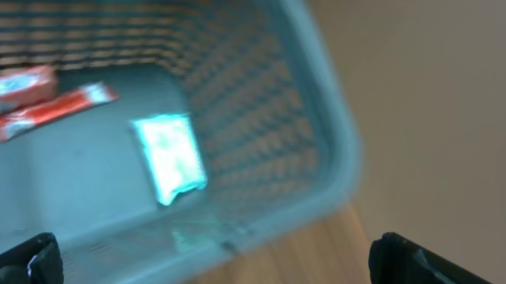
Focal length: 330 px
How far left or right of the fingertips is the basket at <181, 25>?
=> 0.05 m to the left
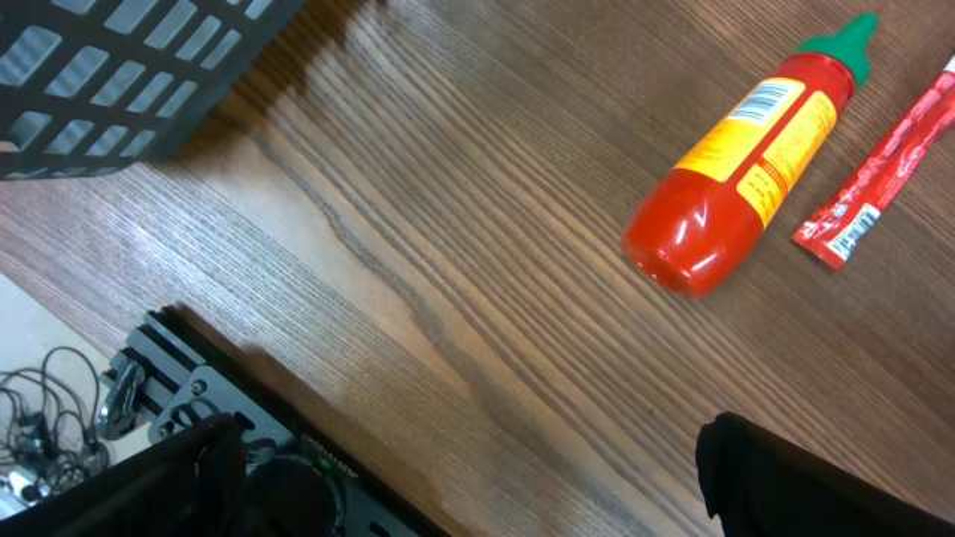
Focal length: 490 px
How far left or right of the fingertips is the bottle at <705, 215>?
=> 0.12 m to the right
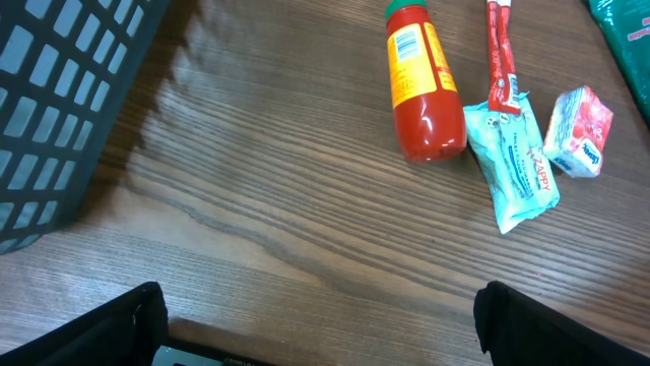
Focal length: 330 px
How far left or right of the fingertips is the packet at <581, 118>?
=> 0.24 m to the right
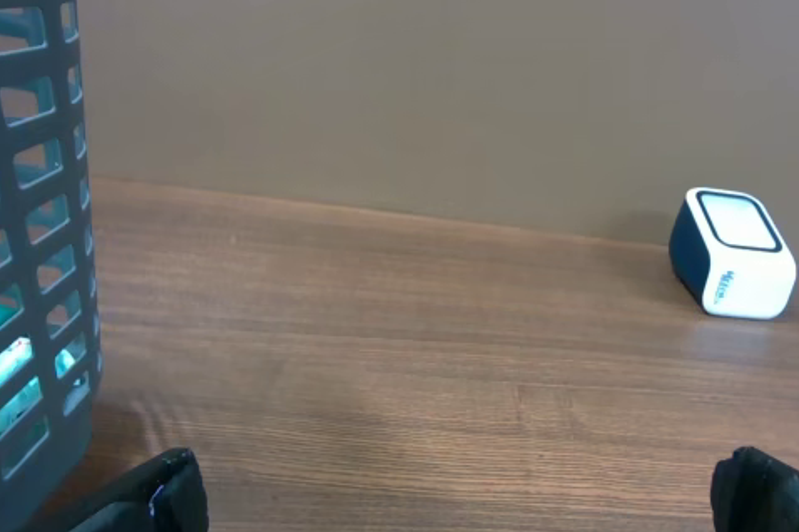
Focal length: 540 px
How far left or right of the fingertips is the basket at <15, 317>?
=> 0.19 m to the left
